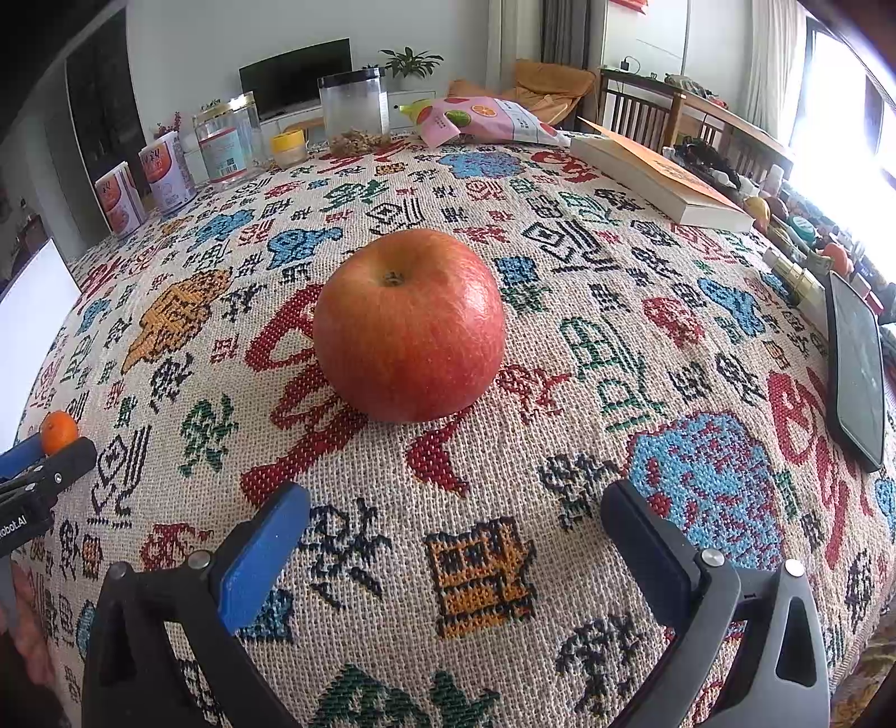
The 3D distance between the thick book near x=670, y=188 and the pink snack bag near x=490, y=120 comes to 0.224 m.
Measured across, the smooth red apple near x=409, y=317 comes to 0.059 m.
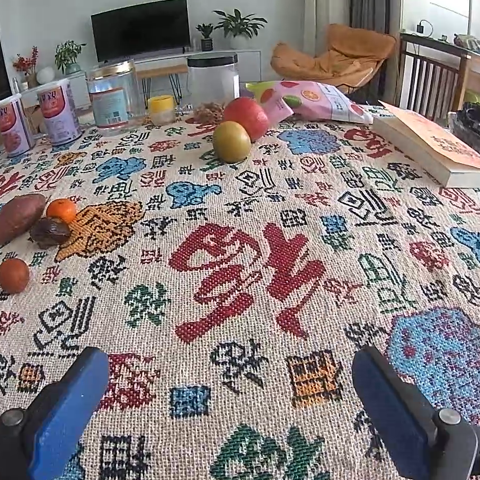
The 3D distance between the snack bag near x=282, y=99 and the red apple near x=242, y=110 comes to 0.107 m.
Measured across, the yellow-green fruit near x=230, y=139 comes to 0.046 m.
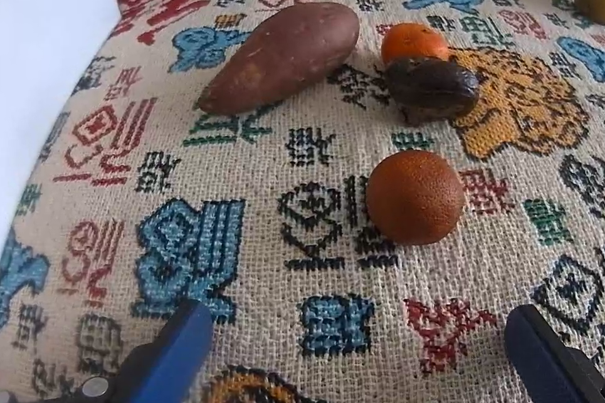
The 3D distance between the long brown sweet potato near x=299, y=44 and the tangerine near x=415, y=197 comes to 0.091 m.
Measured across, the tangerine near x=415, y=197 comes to 0.031 m.
